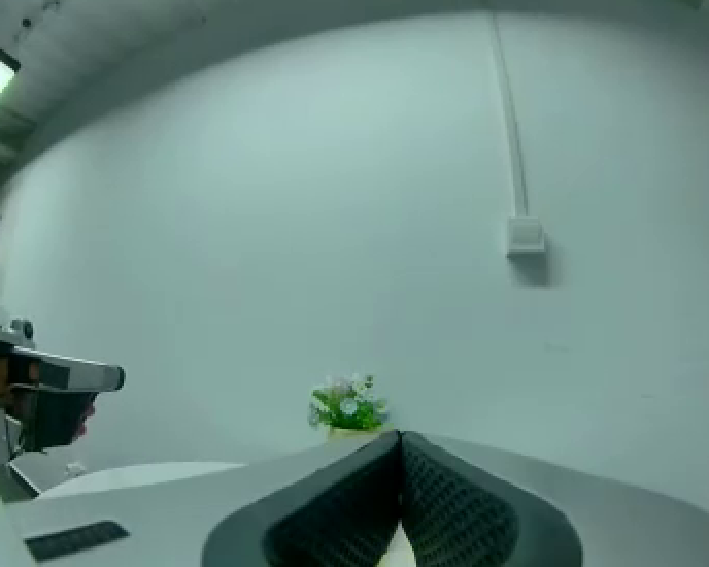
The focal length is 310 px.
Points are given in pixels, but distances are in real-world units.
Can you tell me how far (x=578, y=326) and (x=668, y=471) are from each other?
18.57 inches

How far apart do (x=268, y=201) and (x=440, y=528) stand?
947 millimetres

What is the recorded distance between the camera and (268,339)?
85.8 centimetres

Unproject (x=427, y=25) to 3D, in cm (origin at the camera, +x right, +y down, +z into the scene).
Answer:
(21.4, -86.7, 85.0)

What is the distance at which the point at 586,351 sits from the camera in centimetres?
59.0

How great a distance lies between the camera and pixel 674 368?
0.50m

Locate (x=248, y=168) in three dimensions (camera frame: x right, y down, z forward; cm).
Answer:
(-34.8, -36.9, 97.0)

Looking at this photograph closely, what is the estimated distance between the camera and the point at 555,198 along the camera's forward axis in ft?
2.16

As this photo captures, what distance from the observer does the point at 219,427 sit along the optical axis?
34.61 inches

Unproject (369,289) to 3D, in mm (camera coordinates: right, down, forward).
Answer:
(38, 16, 782)

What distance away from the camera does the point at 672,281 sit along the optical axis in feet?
1.74

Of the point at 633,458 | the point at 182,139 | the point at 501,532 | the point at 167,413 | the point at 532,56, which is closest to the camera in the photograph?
the point at 501,532

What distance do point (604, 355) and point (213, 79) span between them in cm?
163.7

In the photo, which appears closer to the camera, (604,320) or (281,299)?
(604,320)

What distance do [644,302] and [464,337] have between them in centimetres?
46.1

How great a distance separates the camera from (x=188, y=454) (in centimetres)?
90.9

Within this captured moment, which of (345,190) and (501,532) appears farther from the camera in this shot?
(345,190)

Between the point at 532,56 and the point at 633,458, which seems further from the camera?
the point at 532,56

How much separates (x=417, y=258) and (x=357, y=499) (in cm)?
69.8

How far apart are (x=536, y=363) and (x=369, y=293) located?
0.44 m

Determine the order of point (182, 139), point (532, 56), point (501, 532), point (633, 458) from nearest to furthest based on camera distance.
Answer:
point (501, 532), point (633, 458), point (532, 56), point (182, 139)

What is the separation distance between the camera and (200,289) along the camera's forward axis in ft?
3.16

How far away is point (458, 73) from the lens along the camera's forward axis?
79.0 centimetres
